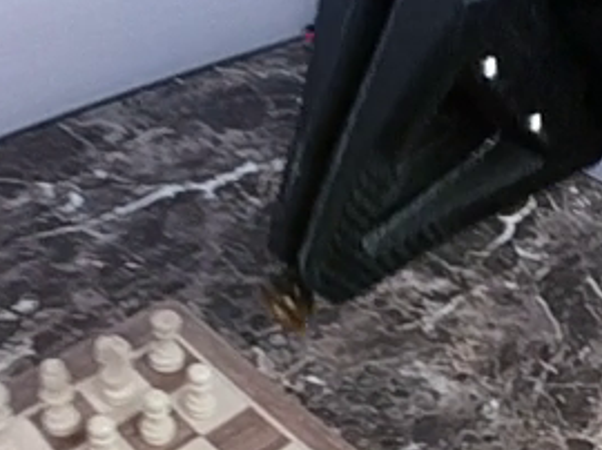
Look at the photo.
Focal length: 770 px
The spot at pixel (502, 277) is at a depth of 0.516 m.
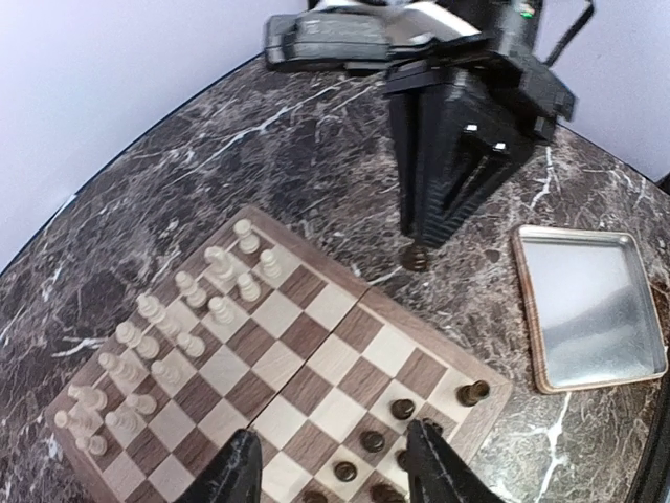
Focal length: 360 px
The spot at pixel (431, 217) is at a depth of 0.176 m.
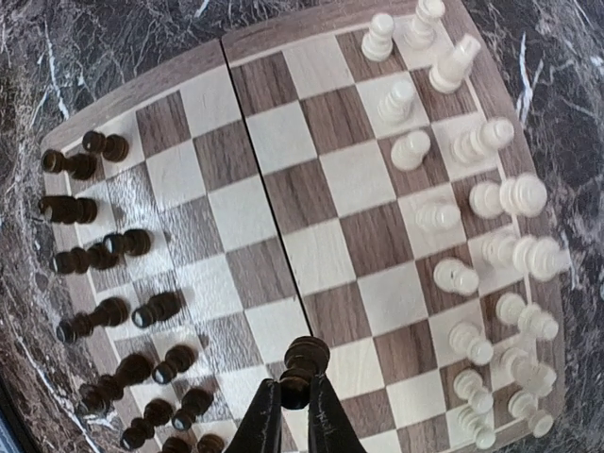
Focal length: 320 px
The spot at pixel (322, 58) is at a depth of 0.150 m.
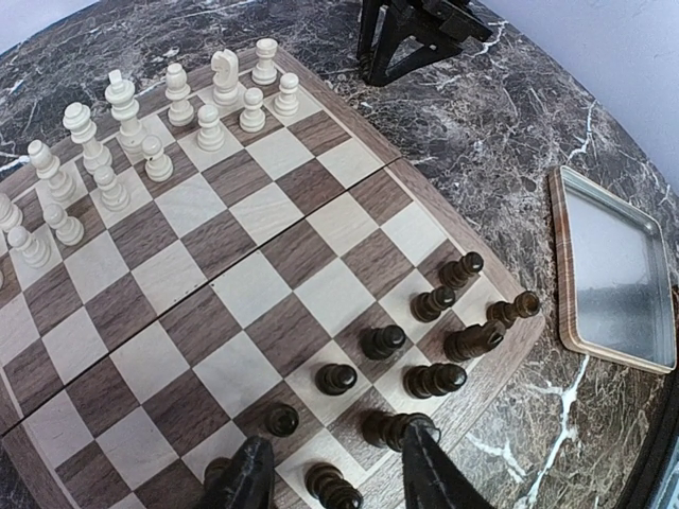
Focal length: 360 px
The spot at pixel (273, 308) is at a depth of 0.172 m.
